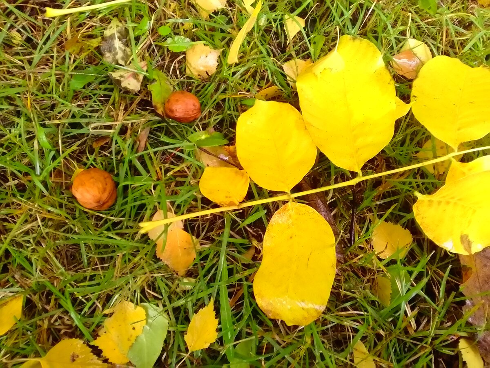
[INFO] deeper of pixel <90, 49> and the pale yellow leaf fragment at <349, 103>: pixel <90, 49>
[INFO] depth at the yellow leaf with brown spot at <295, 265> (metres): 0.406
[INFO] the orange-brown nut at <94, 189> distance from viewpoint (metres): 0.429
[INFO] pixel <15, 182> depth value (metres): 0.457
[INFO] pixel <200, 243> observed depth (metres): 0.460
